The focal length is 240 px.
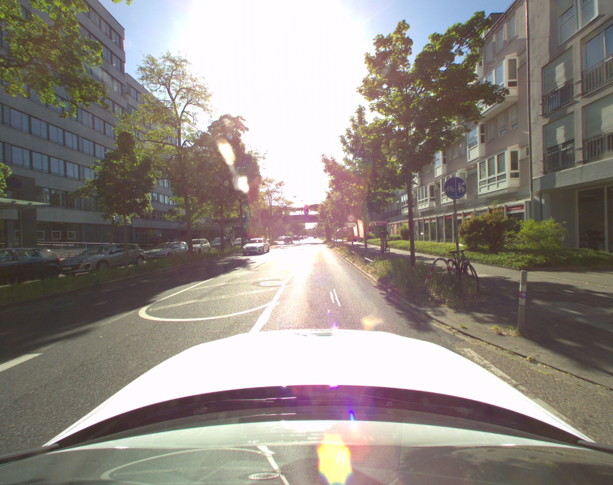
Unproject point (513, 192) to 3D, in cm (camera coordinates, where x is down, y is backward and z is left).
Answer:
(-317, -1531, -1322)

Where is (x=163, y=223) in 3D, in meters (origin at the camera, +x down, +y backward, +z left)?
(-4.15, -54.91, 31.66)

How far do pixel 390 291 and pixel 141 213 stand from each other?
1257 centimetres

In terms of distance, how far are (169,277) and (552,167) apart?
1886cm

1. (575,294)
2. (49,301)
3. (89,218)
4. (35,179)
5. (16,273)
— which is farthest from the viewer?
(89,218)

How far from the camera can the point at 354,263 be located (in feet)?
43.4

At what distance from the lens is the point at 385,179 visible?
42.4ft

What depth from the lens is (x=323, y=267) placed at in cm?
1217

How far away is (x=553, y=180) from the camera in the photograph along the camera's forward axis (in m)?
11.3

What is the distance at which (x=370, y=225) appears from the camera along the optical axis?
4382 centimetres

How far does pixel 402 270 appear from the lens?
7614mm

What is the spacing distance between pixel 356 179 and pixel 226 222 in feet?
158

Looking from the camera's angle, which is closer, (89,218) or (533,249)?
(533,249)

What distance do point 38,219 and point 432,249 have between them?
39280 mm

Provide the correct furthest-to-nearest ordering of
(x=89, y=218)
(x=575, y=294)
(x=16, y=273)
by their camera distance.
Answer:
(x=89, y=218) → (x=16, y=273) → (x=575, y=294)

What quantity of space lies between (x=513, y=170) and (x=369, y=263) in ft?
40.4

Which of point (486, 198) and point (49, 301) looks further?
point (486, 198)

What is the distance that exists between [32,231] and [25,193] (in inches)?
139

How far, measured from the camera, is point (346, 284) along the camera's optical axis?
26.0ft

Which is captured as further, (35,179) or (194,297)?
(35,179)

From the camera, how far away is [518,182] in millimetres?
14946

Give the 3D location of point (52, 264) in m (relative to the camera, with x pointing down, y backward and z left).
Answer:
(0.86, -10.07, 10.24)

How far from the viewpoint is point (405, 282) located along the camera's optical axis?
21.2 ft
